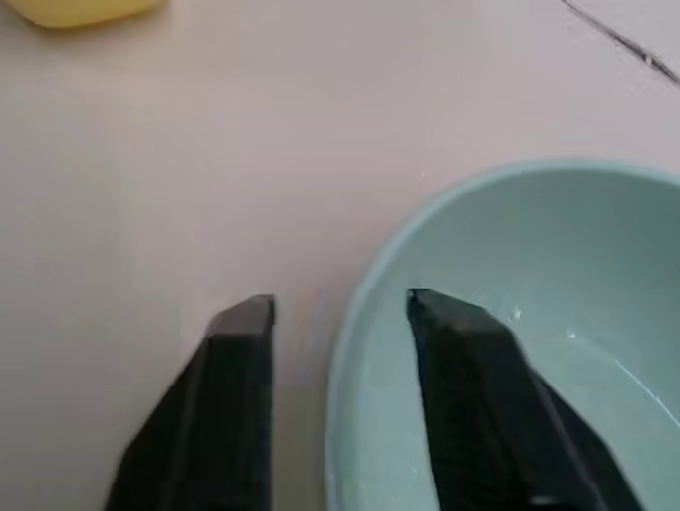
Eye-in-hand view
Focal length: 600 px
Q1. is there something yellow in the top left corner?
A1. yes, there is

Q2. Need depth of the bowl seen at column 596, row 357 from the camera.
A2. 0.146 m

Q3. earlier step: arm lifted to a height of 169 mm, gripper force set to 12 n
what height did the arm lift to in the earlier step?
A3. 169 mm

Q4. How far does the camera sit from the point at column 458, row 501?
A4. 0.073 m

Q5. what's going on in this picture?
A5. two dark gripper fingers straddle the rim of a pale green bowl on a light surface, with part of a yellow object in the top left corner.

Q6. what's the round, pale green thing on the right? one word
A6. bowl

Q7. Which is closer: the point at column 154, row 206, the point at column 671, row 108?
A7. the point at column 154, row 206

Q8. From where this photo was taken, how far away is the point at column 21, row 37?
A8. 0.167 m

